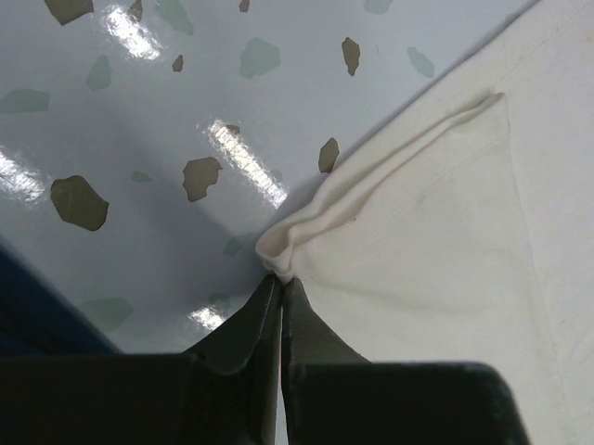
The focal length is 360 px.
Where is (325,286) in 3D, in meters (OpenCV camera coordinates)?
(0.010, 0.027, 0.161)

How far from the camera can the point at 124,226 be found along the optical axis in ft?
0.404

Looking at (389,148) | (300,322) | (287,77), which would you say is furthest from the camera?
(389,148)

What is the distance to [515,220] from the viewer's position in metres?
0.196

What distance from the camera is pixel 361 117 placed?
14.5cm

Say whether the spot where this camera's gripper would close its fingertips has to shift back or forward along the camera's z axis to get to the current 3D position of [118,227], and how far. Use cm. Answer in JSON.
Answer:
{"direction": "back", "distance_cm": 2.6}

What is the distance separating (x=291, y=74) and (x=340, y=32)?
0.079 feet

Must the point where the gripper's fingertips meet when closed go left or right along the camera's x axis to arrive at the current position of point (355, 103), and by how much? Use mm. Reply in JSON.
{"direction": "right", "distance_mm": 29}

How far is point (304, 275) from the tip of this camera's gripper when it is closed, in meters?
0.012

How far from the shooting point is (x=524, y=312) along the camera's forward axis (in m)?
0.227

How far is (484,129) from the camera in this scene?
0.166 m

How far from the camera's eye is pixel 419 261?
0.178 metres

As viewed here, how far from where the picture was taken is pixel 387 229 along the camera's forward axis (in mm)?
165

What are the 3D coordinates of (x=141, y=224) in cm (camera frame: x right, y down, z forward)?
(-5.6, 0.0, 12.5)

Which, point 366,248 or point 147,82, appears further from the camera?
point 366,248

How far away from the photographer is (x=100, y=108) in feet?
0.361

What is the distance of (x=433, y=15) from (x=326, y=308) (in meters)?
0.131

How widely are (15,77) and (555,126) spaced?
0.760ft

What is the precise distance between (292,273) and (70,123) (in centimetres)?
9.5

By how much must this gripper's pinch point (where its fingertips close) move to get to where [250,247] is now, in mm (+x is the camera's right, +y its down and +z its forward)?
(-13, -16, -5)

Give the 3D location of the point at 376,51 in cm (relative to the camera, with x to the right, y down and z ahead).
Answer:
(2.8, -6.7, 13.9)

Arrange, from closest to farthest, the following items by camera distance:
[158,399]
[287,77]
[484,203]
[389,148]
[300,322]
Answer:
[158,399] < [300,322] < [287,77] < [389,148] < [484,203]

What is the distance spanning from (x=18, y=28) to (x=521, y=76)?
0.195 m

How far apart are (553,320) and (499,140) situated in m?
0.150

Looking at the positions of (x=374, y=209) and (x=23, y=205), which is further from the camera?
(x=374, y=209)

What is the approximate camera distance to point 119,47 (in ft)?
0.352

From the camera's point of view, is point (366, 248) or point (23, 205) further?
point (366, 248)
